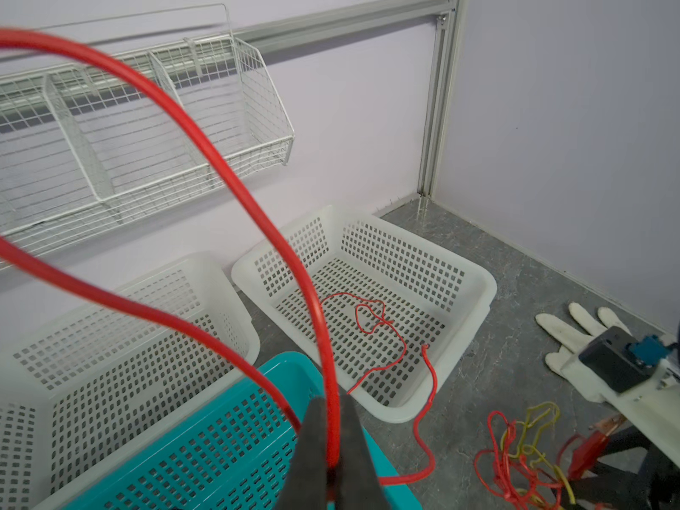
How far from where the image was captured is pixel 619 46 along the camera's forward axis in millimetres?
434

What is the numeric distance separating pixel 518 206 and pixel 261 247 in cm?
55.3

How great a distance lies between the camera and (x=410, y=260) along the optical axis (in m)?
0.514

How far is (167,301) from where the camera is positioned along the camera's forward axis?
0.499 meters

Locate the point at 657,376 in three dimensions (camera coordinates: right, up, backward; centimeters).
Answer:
(21.6, -7.7, -20.9)

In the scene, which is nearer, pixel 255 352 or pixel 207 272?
pixel 255 352

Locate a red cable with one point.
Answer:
(326, 353)

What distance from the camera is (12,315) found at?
0.403 m

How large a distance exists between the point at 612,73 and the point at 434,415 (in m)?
0.541

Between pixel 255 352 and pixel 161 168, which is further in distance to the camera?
pixel 161 168

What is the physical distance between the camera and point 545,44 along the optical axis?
1.632 ft

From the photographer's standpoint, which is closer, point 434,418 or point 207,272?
point 434,418

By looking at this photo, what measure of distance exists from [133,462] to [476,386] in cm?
42.8

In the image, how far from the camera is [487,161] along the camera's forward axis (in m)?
0.661

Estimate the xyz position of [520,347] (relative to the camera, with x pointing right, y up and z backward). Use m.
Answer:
(0.278, -0.133, -0.465)

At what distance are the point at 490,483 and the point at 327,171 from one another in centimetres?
53.9

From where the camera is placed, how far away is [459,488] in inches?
13.56

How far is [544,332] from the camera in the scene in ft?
1.574
